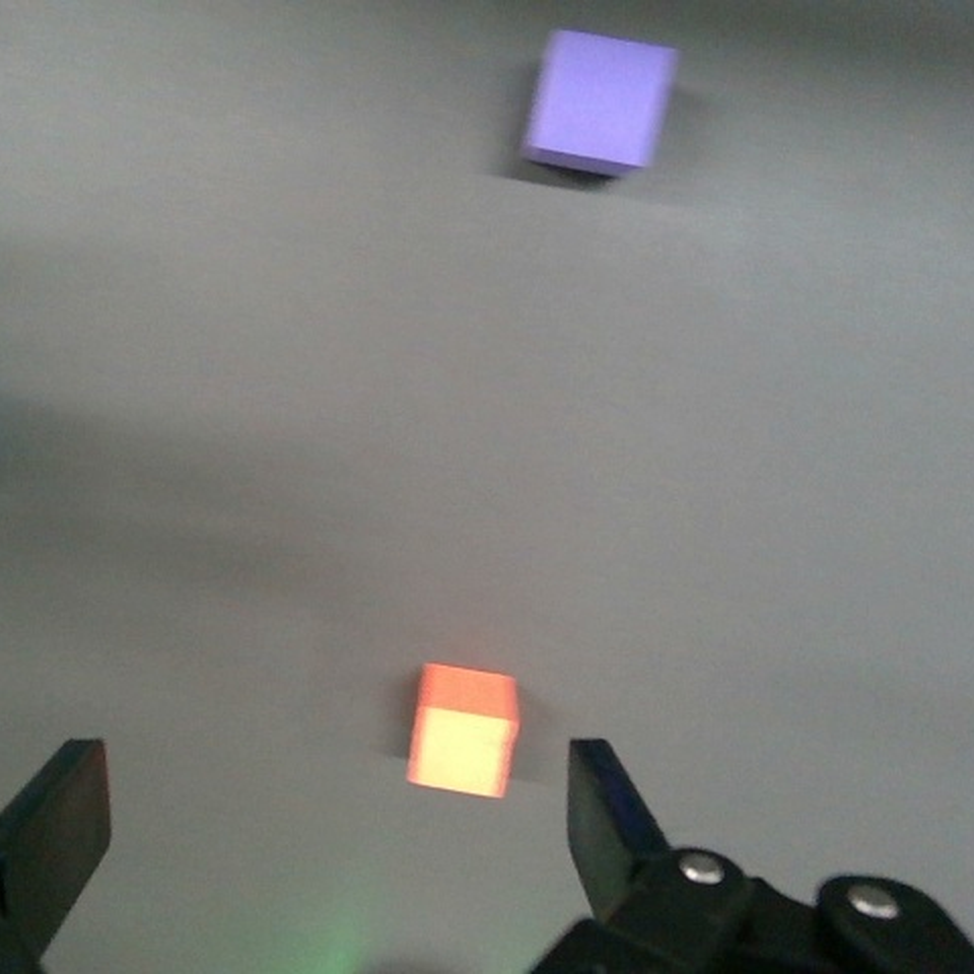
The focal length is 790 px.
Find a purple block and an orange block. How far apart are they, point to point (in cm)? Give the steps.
Purple block: pixel (599, 96), depth ≈ 42.0 cm
Orange block: pixel (463, 727), depth ≈ 53.1 cm
Offset across the image ≈ 37.8 cm
Depth offset = 53.1 - 42.0 = 11.1 cm
Straight-line distance = √(offset across the image² + depth offset²) = √(37.8² + 11.1²) = 39.4 cm
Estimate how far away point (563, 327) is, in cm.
51.0
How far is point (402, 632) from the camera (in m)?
0.580
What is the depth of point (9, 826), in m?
0.120
